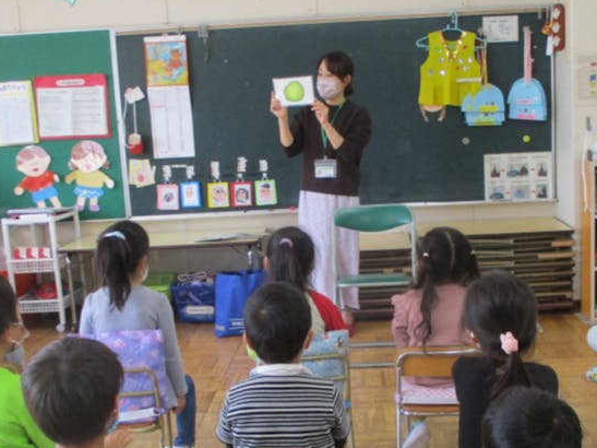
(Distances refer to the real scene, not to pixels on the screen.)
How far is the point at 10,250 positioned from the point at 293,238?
282 cm

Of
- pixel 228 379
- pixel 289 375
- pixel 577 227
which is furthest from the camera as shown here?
pixel 577 227

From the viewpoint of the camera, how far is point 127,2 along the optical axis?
5049mm

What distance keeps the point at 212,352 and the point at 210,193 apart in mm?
1224

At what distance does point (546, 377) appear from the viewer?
186 cm

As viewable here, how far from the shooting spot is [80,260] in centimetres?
522

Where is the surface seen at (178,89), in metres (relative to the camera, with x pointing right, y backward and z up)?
(-0.80, -5.04, 0.90)

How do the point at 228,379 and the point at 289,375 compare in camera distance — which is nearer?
the point at 289,375

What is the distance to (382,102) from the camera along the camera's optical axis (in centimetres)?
499

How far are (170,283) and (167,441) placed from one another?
2.18 metres

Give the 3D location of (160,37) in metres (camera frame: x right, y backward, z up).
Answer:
(-0.91, -5.01, 1.23)

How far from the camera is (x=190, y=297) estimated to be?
4.98m

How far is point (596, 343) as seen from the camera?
9.20 feet

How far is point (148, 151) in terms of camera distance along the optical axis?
5132mm

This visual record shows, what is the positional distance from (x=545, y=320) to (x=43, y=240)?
3.43m

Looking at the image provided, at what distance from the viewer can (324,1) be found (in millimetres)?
4963

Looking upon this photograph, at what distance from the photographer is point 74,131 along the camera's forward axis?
16.9 feet

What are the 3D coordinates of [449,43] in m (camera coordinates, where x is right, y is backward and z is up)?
(0.99, -4.87, 1.19)

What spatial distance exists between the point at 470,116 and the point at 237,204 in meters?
1.69

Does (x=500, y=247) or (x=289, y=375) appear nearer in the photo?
(x=289, y=375)

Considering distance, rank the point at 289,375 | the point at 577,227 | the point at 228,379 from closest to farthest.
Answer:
the point at 289,375 < the point at 228,379 < the point at 577,227

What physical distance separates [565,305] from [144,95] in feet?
10.2

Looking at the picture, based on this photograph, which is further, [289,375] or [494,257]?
[494,257]
